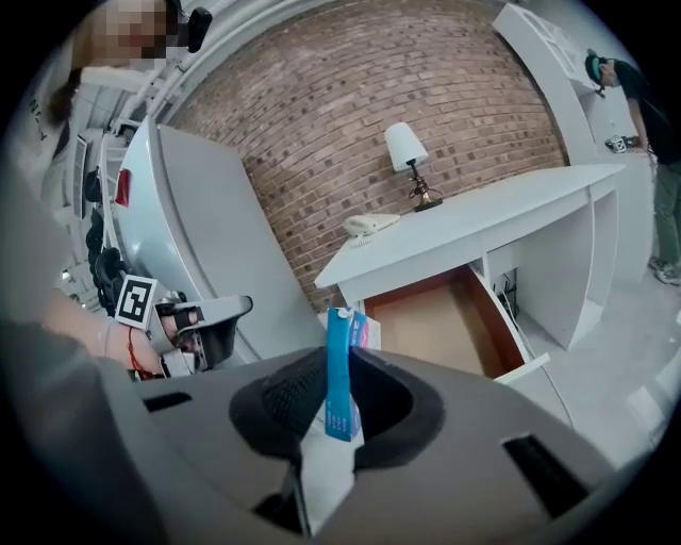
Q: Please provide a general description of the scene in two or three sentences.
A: The photograph shows an indoor space with a brick wall, in front of which stands a white desk holding a lamp and a telephone. In the foreground, a dark gripper holds a slim blue item near an open drawer. People are partly visible at the left and right sides of the view.
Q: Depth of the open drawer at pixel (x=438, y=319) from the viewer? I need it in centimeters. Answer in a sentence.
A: Its depth is about 37.0 cm.
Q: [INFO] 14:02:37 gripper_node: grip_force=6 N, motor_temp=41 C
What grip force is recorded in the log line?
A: The recorded grip force is 6 N.
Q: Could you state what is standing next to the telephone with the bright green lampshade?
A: It is a table lamp, but its shade is white rather than bright green.
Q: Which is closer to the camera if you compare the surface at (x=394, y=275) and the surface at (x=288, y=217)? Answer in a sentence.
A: That's the surface at (x=394, y=275).
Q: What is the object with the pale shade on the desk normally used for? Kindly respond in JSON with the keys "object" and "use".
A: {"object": "table lamp", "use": "providing light"}
